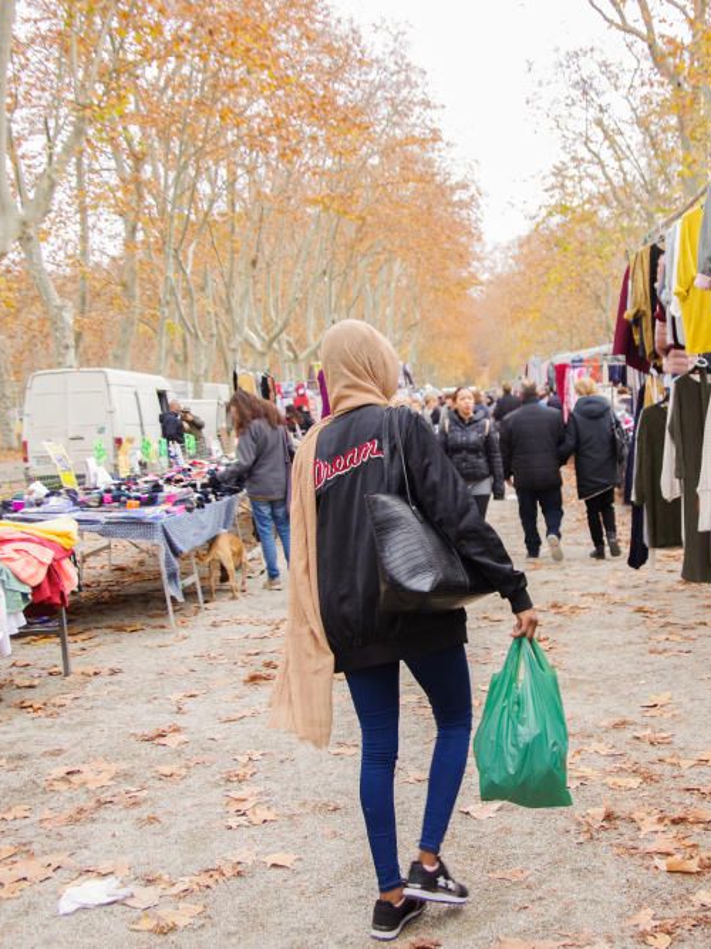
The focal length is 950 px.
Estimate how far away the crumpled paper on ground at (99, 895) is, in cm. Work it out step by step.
Edge pixels: (56, 904), (131, 887)
Actual span ≈ 30.0 cm
Span in the image = √((131 - 56)² + (904 - 887)²) = 77 px
Distance from the camera = focal length × actual span / span in the image = 950 × 30.0 / 77 = 370.1 cm
